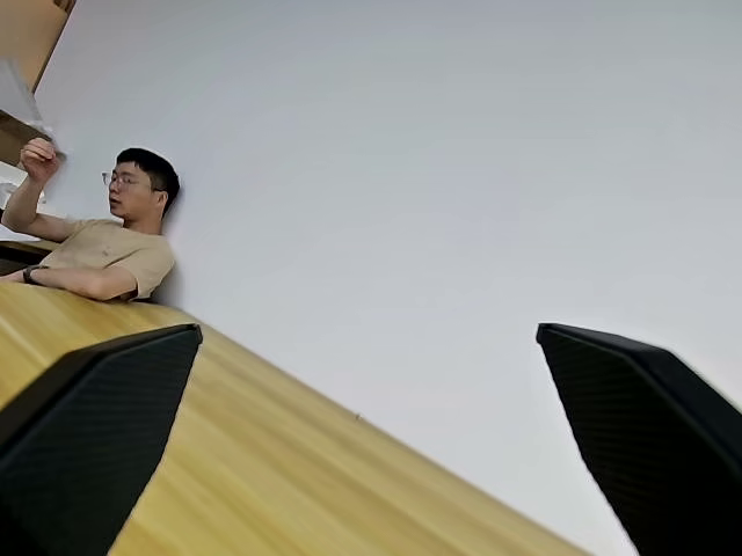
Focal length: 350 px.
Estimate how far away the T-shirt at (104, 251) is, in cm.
102.7
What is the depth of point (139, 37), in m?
1.28
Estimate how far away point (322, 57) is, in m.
0.99
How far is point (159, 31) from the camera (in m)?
1.25
